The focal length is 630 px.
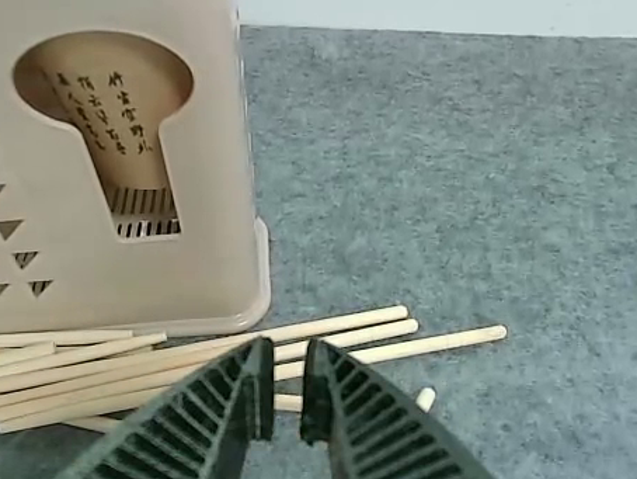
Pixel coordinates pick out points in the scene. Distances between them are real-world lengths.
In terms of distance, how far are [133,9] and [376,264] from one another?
160 millimetres

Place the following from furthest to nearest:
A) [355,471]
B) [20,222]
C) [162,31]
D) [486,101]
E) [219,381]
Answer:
[486,101] → [20,222] → [162,31] → [219,381] → [355,471]

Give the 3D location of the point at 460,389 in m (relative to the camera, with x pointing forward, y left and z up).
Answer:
(0.237, -0.053, -0.056)

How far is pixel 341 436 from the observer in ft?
0.326

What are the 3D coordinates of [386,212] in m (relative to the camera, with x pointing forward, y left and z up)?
(0.309, -0.033, 0.013)

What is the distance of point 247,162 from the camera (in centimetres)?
21.8

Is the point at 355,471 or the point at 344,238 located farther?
the point at 344,238

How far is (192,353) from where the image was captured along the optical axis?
0.243 m

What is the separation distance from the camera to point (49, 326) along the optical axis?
249mm

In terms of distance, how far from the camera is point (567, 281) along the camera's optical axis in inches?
10.85

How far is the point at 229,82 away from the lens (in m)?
0.187

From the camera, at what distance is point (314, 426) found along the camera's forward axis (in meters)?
0.111

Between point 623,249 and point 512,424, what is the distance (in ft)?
0.364

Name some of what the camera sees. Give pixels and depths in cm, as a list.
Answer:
- basket [58, 179]: 19.8 cm

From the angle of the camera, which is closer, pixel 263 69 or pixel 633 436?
pixel 633 436

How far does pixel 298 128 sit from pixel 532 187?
0.432 feet

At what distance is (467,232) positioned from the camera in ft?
0.978

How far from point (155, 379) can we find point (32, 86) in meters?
0.112
